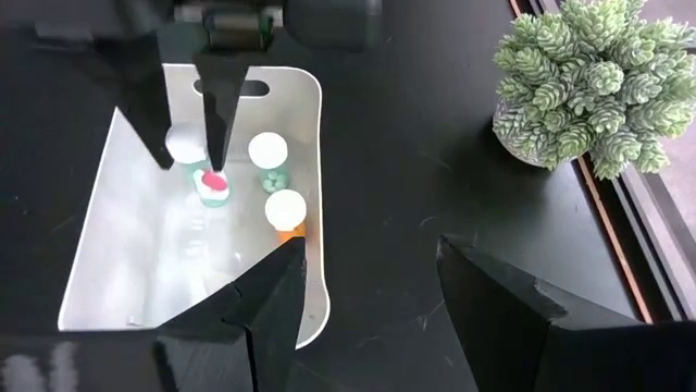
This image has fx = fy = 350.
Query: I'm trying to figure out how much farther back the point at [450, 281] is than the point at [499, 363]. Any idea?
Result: About 22 millimetres
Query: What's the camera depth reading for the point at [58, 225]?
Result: About 273 millimetres
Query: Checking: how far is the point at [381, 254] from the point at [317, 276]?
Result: About 86 millimetres
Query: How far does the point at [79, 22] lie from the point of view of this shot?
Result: About 136 millimetres
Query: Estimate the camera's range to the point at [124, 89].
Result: About 160 millimetres
